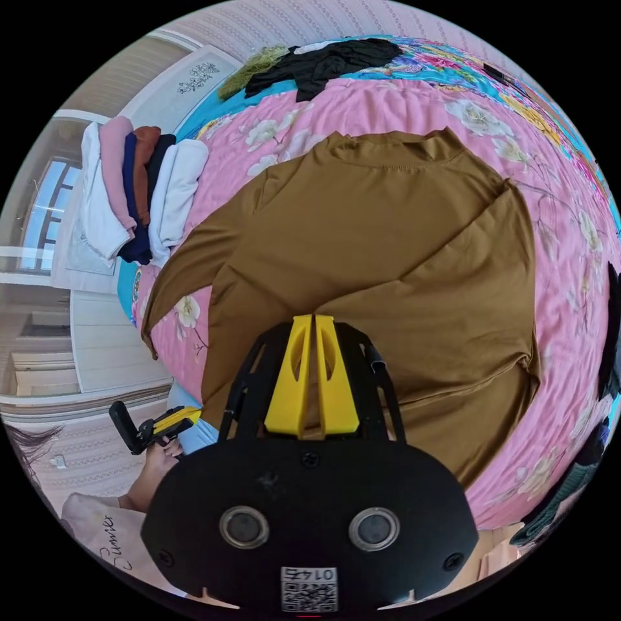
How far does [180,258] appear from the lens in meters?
0.317

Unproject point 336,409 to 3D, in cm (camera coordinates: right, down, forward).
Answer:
(1.1, 3.5, 6.4)

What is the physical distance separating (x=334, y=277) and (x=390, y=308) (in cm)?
6.8

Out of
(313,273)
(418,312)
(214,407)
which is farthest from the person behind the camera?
(214,407)

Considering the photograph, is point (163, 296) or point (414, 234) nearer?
point (414, 234)

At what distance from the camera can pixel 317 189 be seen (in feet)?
0.676

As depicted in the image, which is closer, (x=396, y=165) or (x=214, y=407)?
(x=396, y=165)

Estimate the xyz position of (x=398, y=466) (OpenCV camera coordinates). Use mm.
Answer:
(27, 44, 39)

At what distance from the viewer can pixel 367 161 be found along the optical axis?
178 millimetres

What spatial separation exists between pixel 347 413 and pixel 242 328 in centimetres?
21.1

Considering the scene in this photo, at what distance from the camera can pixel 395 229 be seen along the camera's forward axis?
0.550 ft

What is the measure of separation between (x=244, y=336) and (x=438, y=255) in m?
0.254

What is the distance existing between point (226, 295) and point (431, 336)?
0.880 ft

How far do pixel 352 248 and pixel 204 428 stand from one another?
1.698 feet

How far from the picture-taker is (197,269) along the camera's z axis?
29.4 centimetres

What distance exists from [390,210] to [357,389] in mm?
190

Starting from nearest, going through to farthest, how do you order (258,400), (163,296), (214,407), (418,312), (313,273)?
(258,400) < (418,312) < (313,273) < (214,407) < (163,296)

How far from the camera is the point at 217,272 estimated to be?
27.1cm

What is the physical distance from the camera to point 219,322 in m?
0.264

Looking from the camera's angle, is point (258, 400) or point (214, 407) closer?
point (258, 400)

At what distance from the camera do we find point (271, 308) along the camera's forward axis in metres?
0.226

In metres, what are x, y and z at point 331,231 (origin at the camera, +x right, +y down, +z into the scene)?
(0.027, -0.099, 0.198)

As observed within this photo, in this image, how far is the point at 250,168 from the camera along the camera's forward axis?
0.876 feet
